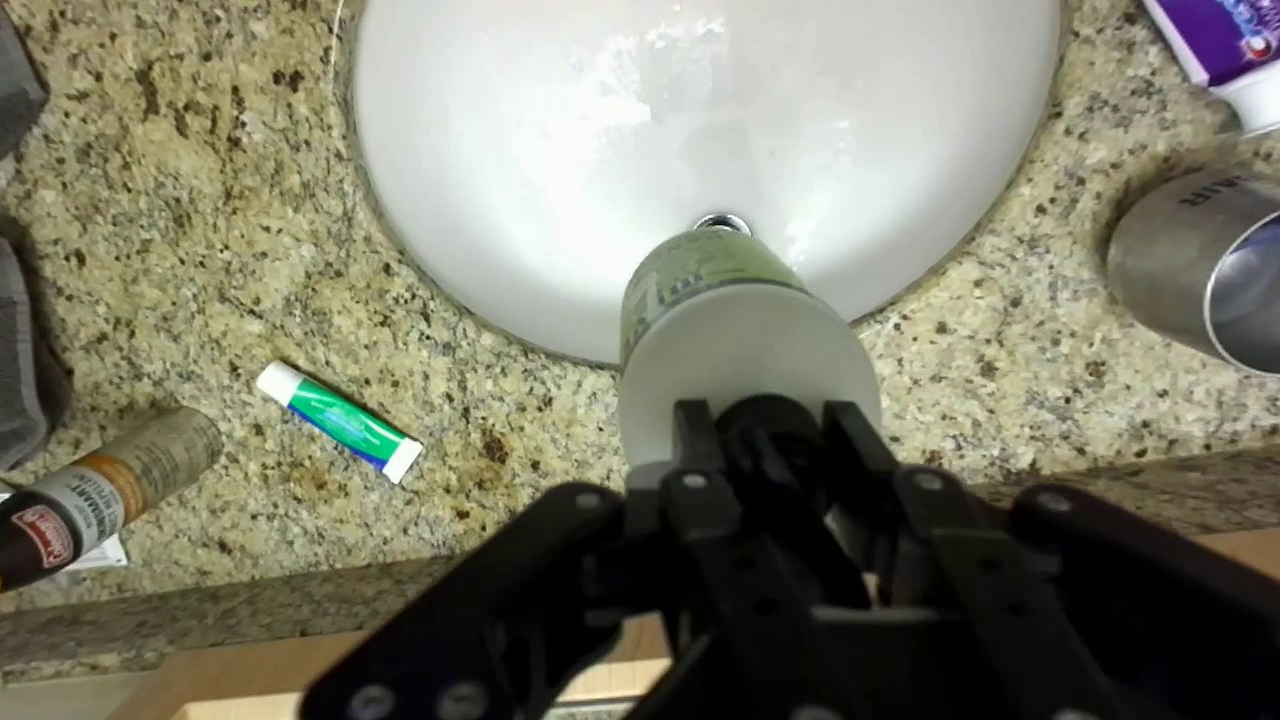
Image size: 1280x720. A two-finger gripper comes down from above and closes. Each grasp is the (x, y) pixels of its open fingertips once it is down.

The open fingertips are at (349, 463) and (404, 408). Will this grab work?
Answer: Yes

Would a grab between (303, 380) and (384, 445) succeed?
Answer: No

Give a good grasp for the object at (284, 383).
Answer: [[317, 445], [372, 380]]

